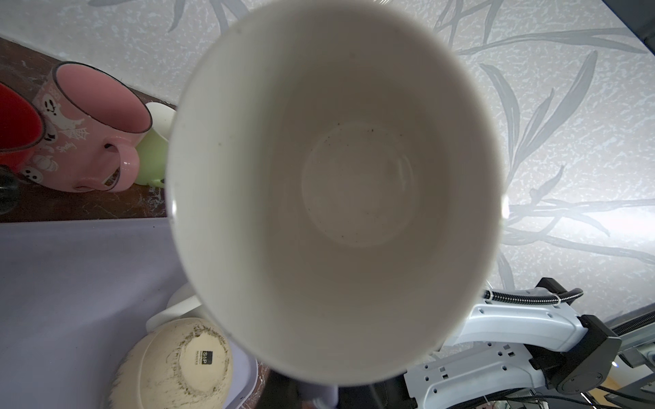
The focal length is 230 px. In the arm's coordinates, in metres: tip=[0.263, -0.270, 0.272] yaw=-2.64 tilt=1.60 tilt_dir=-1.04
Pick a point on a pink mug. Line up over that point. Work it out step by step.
Pink mug: at (103, 130)
Where the gripper would land: below the image
Error right in the image ≈ -0.187 m
Error up in the image ≈ 0.183 m
Image right, in the arm's axes = (cos(yaw), sin(yaw)) = (cos(-2.64), sin(-2.64)) = (-0.877, -0.481)
Image up, in the arm's axes = (-sin(yaw), cos(yaw)) = (0.481, -0.877)
Move = error right × image right + error up × image up = -0.187 × (-0.877, -0.481) + 0.183 × (0.481, -0.877) = (0.252, -0.071) m
Target = tip + move = (0.263, -0.270) + (0.252, -0.071) = (0.515, -0.341) m
Distance to move = √(0.252² + (-0.071)²) = 0.262 m
Lined up already (within 0.02 m)? 0.262 ≥ 0.02, so no
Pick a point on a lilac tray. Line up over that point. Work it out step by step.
Lilac tray: at (89, 276)
Where the gripper would land: below the image
Error right in the image ≈ -0.099 m
Error up in the image ≈ 0.138 m
Image right, in the arm's axes = (cos(yaw), sin(yaw)) = (cos(-2.64), sin(-2.64)) = (-0.877, -0.481)
Image up, in the arm's axes = (-sin(yaw), cos(yaw)) = (0.481, -0.877)
Move = error right × image right + error up × image up = -0.099 × (-0.877, -0.481) + 0.138 × (0.481, -0.877) = (0.153, -0.073) m
Target = tip + move = (0.263, -0.270) + (0.153, -0.073) = (0.416, -0.343) m
Distance to move = √(0.153² + (-0.073)²) = 0.170 m
Lined up already (within 0.02 m)? 0.170 ≥ 0.02, so no
